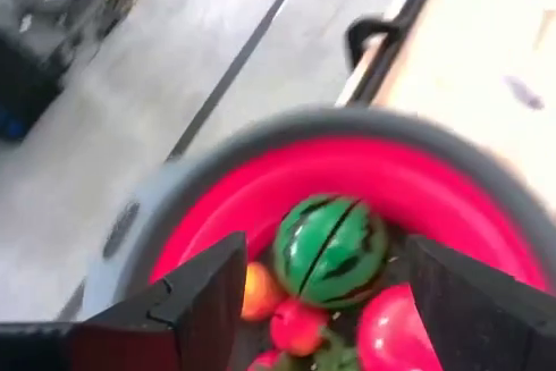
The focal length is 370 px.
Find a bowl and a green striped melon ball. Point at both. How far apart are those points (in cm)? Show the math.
Bowl: pixel (461, 197), depth: about 16.8 cm
Green striped melon ball: pixel (331, 249), depth: about 17.6 cm
Gap across the image: about 6.4 cm
Depth gap = 17.6 - 16.8 = 0.8 cm
Straight-line distance = sqrt(gap across the image^2 + depth gap^2) = sqrt(6.4^2 + 0.8^2) = 6.4 cm
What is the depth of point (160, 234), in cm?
18.9
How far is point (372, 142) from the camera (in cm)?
18.5
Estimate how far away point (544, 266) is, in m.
0.129
